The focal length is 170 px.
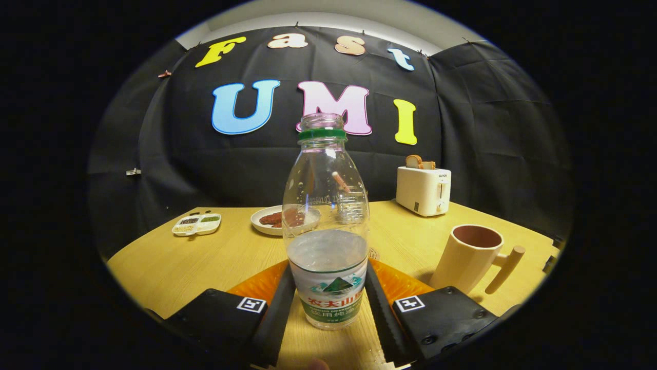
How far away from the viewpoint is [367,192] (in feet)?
2.558

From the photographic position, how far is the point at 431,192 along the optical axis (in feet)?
1.536

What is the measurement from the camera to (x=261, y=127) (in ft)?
1.945

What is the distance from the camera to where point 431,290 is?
0.250 ft

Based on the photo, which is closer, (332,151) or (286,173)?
(332,151)

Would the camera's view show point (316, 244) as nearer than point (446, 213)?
Yes

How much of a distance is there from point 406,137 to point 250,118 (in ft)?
2.583

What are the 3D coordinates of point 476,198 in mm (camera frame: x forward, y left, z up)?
(804, -928, -47)

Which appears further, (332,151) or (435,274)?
(435,274)

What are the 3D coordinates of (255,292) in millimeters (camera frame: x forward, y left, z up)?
(82, 50, -75)

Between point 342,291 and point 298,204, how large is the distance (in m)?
0.075

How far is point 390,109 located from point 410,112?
0.507 feet

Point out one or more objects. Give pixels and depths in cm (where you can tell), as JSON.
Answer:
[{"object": "pale wooden table", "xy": [169, 262]}, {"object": "cream cup", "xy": [471, 257]}, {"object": "clear plastic bottle", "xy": [327, 226]}, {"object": "toaster", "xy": [424, 190], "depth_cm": 47.8}]

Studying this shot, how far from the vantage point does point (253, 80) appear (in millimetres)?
533

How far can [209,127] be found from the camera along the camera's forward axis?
1.729 ft

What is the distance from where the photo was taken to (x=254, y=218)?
446mm

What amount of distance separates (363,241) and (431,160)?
1.064 meters

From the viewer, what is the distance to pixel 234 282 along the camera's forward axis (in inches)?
7.60
